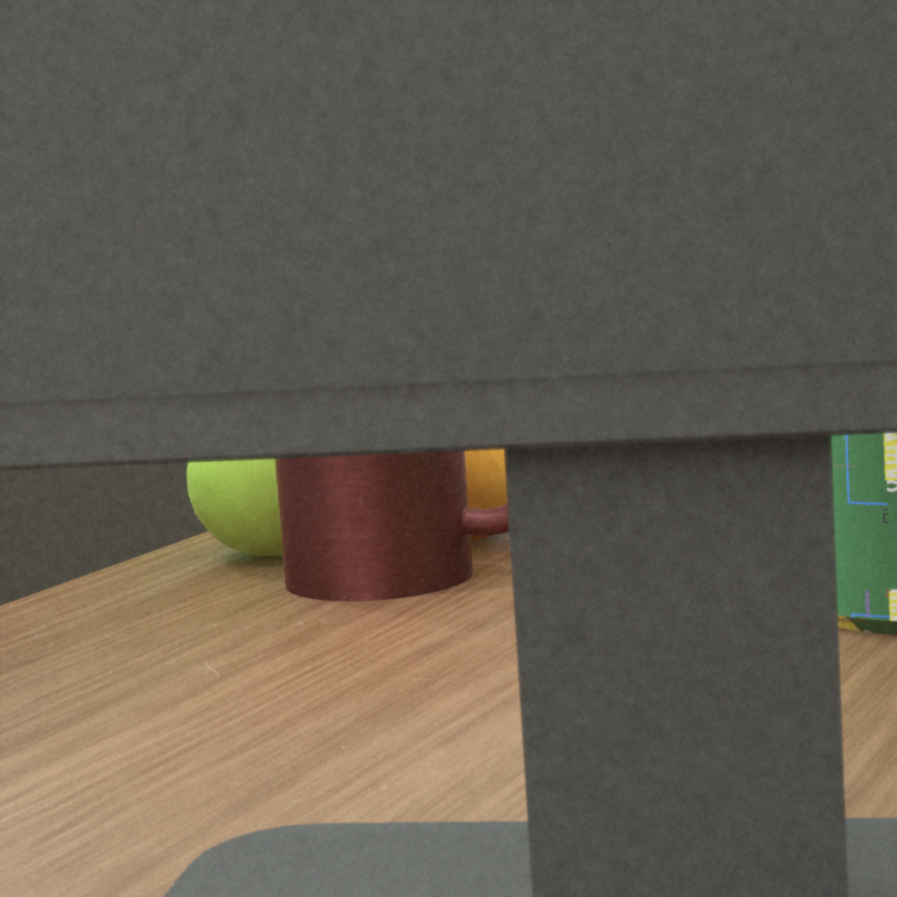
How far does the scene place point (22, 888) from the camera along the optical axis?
0.43 m

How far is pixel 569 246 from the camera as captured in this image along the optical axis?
12.18 inches

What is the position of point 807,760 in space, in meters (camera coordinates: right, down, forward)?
(0.062, 0.053, 0.327)

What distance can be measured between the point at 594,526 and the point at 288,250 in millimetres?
70

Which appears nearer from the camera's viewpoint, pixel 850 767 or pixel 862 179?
pixel 862 179

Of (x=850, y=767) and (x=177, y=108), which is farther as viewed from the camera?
(x=850, y=767)

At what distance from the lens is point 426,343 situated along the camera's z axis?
31.6 centimetres

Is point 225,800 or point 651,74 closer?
point 651,74

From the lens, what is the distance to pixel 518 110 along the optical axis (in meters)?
0.31

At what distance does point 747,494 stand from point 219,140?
0.11 metres

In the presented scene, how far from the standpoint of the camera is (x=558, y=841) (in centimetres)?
33.7

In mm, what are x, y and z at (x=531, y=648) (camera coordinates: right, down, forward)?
(14, 35, 332)

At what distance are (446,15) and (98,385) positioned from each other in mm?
86

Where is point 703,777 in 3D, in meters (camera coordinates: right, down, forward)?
(0.044, 0.057, 0.331)

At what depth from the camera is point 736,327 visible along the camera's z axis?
30.7 cm

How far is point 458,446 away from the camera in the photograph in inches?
12.52

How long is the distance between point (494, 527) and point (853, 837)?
30.8 cm

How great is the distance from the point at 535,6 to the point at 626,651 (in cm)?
11.0

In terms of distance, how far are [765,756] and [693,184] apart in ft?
0.33

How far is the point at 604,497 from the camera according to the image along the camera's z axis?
12.81 inches

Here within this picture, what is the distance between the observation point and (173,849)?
0.44m
